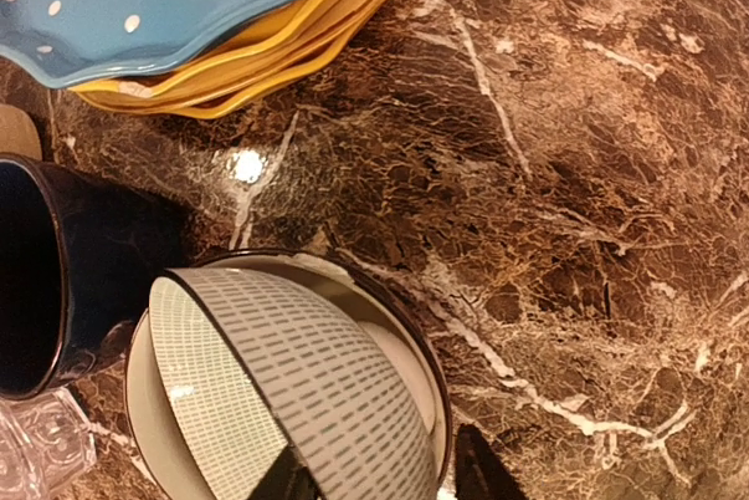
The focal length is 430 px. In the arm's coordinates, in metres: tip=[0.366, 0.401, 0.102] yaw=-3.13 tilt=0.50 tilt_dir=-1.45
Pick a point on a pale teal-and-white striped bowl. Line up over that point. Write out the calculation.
Pale teal-and-white striped bowl: at (298, 389)
Going straight down, the gripper lands at: (387, 445)
Error right in the image ≈ -0.015 m
Error up in the image ≈ 0.021 m
Image right, in the arm's axes = (cos(yaw), sin(yaw)) = (cos(-3.13), sin(-3.13)) = (-1.000, -0.012)
Image up, in the arm's axes = (-sin(yaw), cos(yaw)) = (0.012, -1.000)
Move = error right · image right + error up · image up = -0.015 · (-1.000, -0.012) + 0.021 · (0.012, -1.000) = (0.015, -0.021) m
New position = tip + move = (0.366, 0.401) + (0.015, -0.021) = (0.381, 0.380) m
Length of the move = √(0.015² + (-0.021)²) = 0.026 m
Lined up to begin with (within 0.02 m)? 0.026 ≥ 0.02, so no
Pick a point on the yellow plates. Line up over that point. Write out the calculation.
Yellow plates: at (286, 54)
Going straight down, the gripper lands at: (387, 445)
Error right in the image ≈ -0.039 m
Error up in the image ≈ 0.118 m
Image right, in the arm's axes = (cos(yaw), sin(yaw)) = (cos(-3.13), sin(-3.13)) = (-1.000, -0.012)
Image up, in the arm's axes = (-sin(yaw), cos(yaw)) = (0.012, -1.000)
Move = error right · image right + error up · image up = -0.039 · (-1.000, -0.012) + 0.118 · (0.012, -1.000) = (0.040, -0.118) m
New position = tip + move = (0.366, 0.401) + (0.040, -0.118) = (0.406, 0.283) m
Length of the move = √(0.040² + (-0.118)²) = 0.125 m
Lined up to begin with (within 0.02 m)? 0.125 ≥ 0.02, so no
